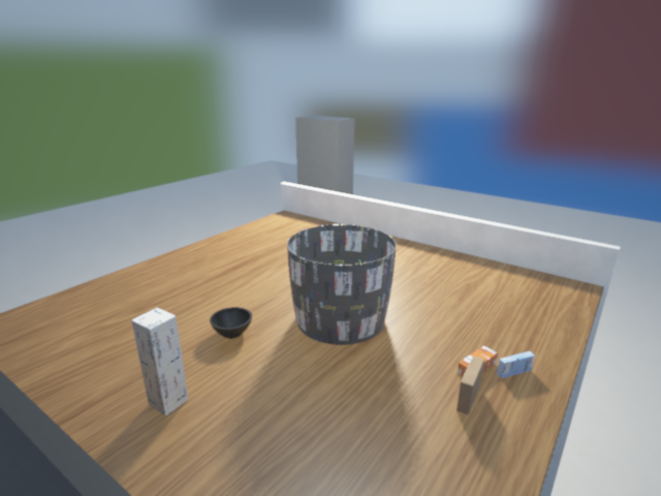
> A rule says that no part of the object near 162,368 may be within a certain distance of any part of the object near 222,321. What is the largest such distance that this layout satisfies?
6 in
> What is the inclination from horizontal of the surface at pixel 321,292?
87 degrees
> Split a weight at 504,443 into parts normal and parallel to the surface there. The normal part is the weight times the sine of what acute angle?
90 degrees
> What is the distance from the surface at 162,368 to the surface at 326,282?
13 in
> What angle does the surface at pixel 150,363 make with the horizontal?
90 degrees
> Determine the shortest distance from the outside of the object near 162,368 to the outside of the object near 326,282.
10 in
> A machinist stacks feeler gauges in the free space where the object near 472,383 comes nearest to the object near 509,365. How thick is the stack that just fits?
2 in
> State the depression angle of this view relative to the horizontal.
22 degrees
